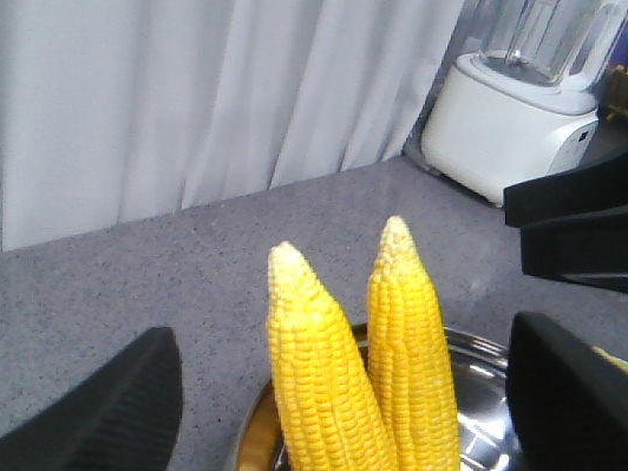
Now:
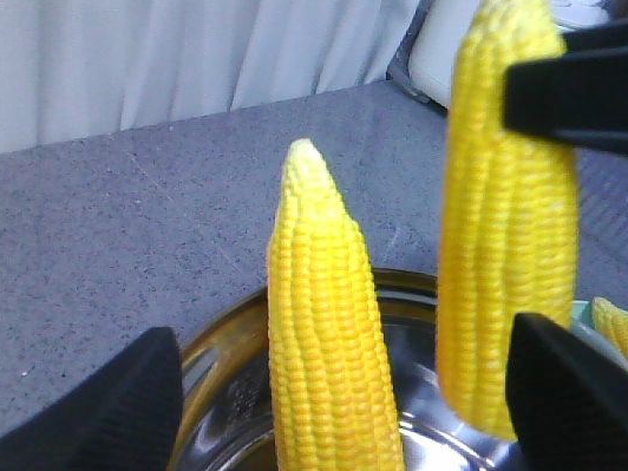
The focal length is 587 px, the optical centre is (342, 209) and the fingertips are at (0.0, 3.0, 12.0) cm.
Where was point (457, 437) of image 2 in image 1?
[468, 454]
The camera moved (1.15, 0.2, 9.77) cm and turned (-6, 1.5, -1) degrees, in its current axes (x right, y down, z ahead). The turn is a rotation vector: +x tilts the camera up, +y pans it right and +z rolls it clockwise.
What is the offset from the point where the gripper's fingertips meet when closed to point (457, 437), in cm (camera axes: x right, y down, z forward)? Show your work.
In image 1: (468, 454)
Lens distortion: small
With the camera's turn undone = (468, 454) rotated by (6, -1.5, 1) degrees = (444, 385)
Parallax in y = 385 - 437 = -52 px
Pixels from centre = 385 - 209 = 176 px
Depth = (focal length * move down - pixels from centre * move ahead) / parallax = (587 * 0.2 - 176 * 9.77) / (-52) = (117.4 - 1719.52) / (-52) = -1602.12 / (-52) = 30.8 cm
Right of the camera = (x - centre x) * depth / focal length = (457 - 342) * 30.8 / 587 = 6.0 cm
Down from the camera = (y - centre y) * depth / focal length = (437 - 209) * 30.8 / 587 = 12.0 cm
Offset = (right, down, depth) - fingertips = (6.0, 12.0, 30.8) - (0.0, 3.0, 12.0) = (6.0, 9.0, 18.8) cm
Between the fingers? no
